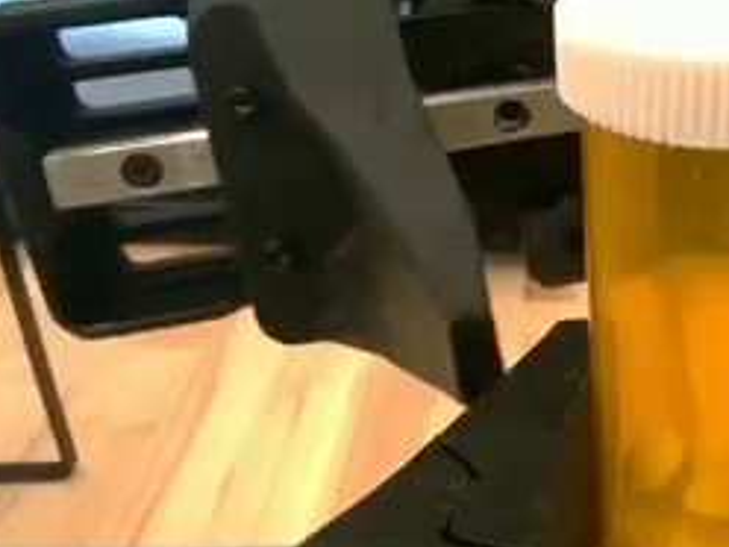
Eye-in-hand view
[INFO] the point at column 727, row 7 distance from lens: 7.3 cm
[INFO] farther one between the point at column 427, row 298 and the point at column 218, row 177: the point at column 218, row 177
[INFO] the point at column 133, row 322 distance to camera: 17.6 cm
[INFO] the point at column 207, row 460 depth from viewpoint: 48.4 cm
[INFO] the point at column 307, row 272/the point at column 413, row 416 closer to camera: the point at column 307, row 272
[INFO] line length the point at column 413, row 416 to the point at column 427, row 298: 39.3 cm
